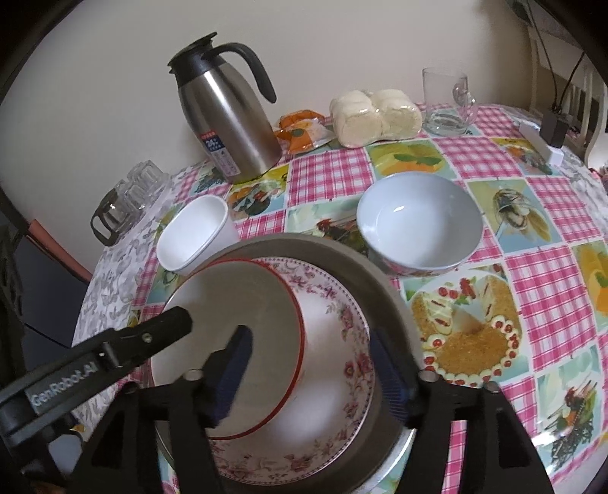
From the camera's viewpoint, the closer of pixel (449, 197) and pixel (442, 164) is pixel (449, 197).
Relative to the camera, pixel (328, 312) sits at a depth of 0.17m.
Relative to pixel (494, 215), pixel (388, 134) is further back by 0.11m.
